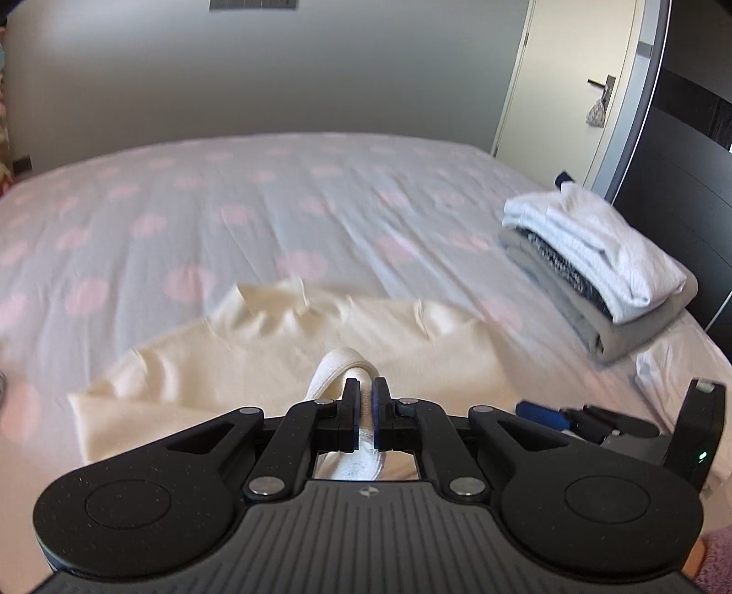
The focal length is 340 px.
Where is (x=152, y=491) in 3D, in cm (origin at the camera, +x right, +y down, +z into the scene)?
(-4.3, 3.7, 5.0)

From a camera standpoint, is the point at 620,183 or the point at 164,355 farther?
the point at 620,183

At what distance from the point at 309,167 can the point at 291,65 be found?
113.7 cm

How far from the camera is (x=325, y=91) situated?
1.555 m

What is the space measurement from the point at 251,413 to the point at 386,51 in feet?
6.612

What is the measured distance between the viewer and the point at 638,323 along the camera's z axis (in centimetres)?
40.7

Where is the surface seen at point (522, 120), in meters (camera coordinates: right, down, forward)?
(1.053, -1.251, 1.904)

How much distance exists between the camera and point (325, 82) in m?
1.520

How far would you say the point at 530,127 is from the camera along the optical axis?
6.102 feet

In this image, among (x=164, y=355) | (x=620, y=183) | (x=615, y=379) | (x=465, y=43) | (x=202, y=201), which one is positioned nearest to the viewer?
(x=164, y=355)

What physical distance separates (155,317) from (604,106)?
214.0 centimetres

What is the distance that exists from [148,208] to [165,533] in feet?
2.062

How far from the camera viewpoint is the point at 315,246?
48.7 cm

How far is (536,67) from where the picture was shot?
1633 millimetres

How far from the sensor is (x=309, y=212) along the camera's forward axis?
22.31 inches

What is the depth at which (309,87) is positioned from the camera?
1509 millimetres

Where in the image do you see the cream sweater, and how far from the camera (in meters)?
(256,347), 0.335 meters

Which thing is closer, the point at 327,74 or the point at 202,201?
the point at 202,201
